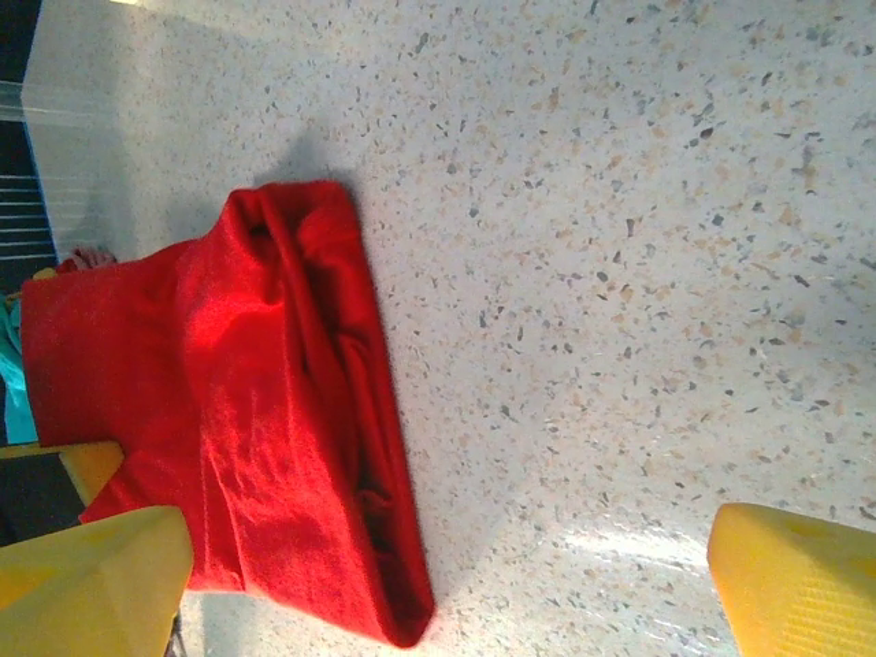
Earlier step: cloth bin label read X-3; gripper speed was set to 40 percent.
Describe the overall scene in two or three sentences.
A piece of bright red fabric lies folded and rumpled on a pale speckled surface. Yellow gripper fingers show at the lower left and lower right corners. At the left edge there are some dark items and a bit of teal material.
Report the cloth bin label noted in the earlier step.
X-3
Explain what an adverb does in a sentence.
An adverb modifies a verb, an adjective or another adverb, often telling how, when or where.
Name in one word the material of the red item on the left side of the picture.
Fabric
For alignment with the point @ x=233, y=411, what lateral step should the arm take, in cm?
left by 9.8
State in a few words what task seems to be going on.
Handling or folding red cloth
